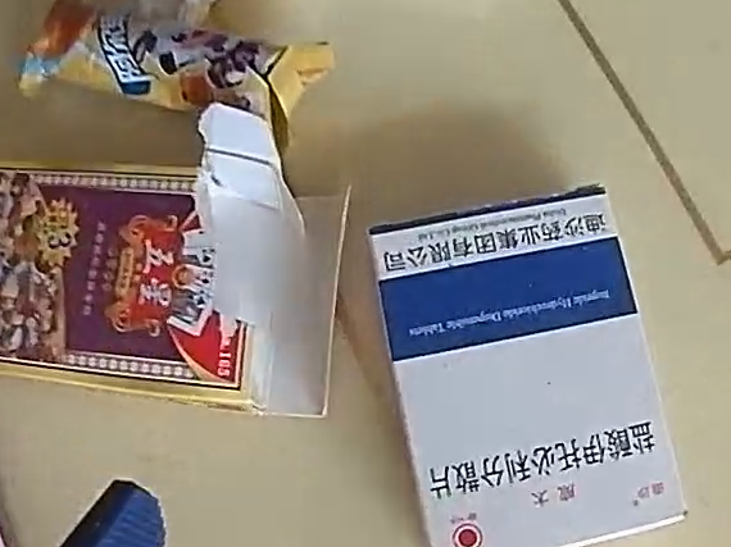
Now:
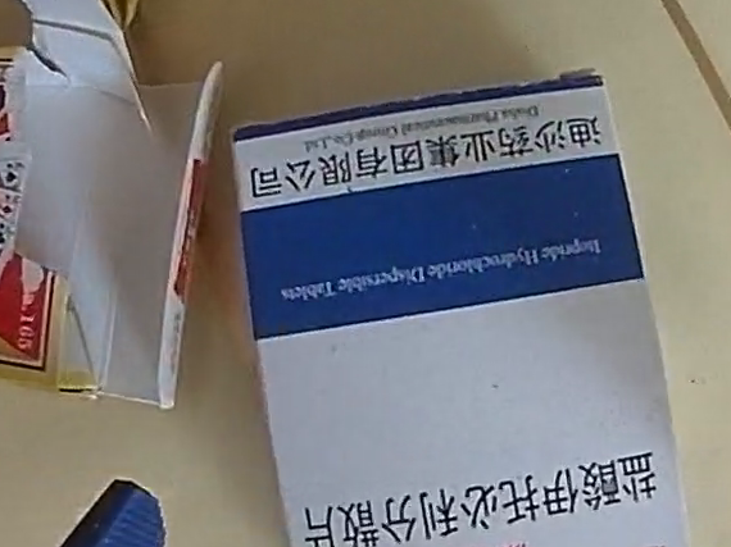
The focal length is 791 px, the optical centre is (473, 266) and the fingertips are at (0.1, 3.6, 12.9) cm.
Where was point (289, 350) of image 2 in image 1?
[416, 367]
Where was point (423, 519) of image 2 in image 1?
[507, 470]
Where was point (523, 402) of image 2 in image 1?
[566, 393]
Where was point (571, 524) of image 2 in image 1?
[602, 470]
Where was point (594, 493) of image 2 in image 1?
[615, 449]
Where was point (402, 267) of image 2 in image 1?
[486, 312]
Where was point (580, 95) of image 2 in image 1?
[590, 200]
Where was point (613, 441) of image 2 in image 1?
[625, 415]
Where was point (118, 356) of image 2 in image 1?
[277, 386]
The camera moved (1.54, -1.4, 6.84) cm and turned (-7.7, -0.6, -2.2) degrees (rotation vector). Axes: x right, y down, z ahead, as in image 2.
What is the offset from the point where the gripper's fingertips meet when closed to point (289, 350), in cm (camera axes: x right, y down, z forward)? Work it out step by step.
Same point in image 1: (416, 367)
Lens distortion: small
Without the rotation = (416, 367) rotated by (7.7, 0.6, 2.2) degrees = (423, 258)
Shift in x = 423 − 289 = 134 px
Pixels from centre = 423 − 473 = -50 px
Depth = (focal length × move right − pixels from centre × move ahead) ÷ shift = (791 × 1.54 − (-50) × 6.84) ÷ 134 = (1218.14 − (-342)) ÷ 134 = 1560.14 ÷ 134 = 11.6 cm
Right of the camera = (x − centre x) × depth ÷ focal length = (289 − 473) × 11.6 ÷ 791 = -2.7 cm
Down from the camera = (y − centre y) × depth ÷ focal length = (350 − 266) × 11.6 ÷ 791 = 1.2 cm
From the fingertips = (right, down, depth) − fingertips = (-2.7, 1.2, 11.6) − (0.1, 3.6, 12.9) = (-2.8, -2.4, -1.3) cm
Between the fingers? no
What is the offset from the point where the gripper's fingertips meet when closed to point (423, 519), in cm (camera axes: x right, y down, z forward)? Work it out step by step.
Same point in image 1: (507, 470)
Lens distortion: small
Without the rotation = (507, 470) rotated by (7.7, 0.6, 2.2) degrees = (509, 361)
Shift in y = 361 − 519 = -158 px
Pixels from centre = 361 − 266 = 95 px
Depth = (focal length × move down − pixels from centre × move ahead) ÷ shift = (791 × (-1.4) − 95 × 6.84) ÷ (-158) = (-1107.4 − 649.8) ÷ (-158) = -1757.2 ÷ (-158) = 11.1 cm
Right of the camera = (x − centre x) × depth ÷ focal length = (423 − 473) × 11.1 ÷ 791 = -0.7 cm
Down from the camera = (y − centre y) × depth ÷ focal length = (519 − 266) × 11.1 ÷ 791 = 3.6 cm
From the fingertips = (right, down, depth) − fingertips = (-0.7, 3.6, 11.1) − (0.1, 3.6, 12.9) = (-0.8, 0.0, -1.8) cm
Between the fingers? yes
